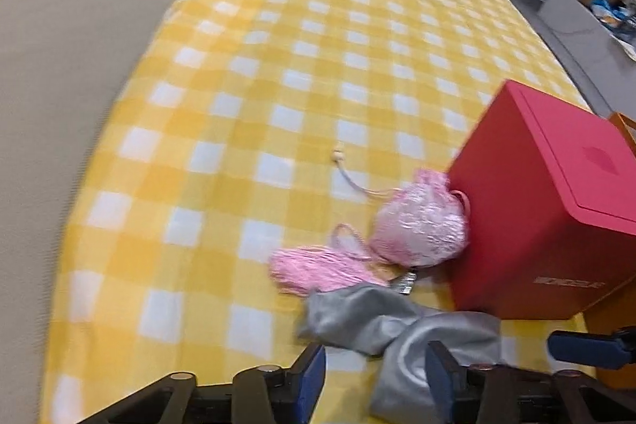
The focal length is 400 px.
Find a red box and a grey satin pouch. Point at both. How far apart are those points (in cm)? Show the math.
Red box: pixel (568, 218), depth ≈ 17.6 cm
Grey satin pouch: pixel (371, 320), depth ≈ 22.3 cm
Difference in the image plane ≈ 10.8 cm
Depth difference = 22.3 - 17.6 = 4.7 cm
Total distance = √(difference in the image plane² + depth difference²) = √(10.8² + 4.7²) = 11.8 cm
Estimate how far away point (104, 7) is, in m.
0.33
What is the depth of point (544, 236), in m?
0.19
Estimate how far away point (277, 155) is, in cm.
28.3
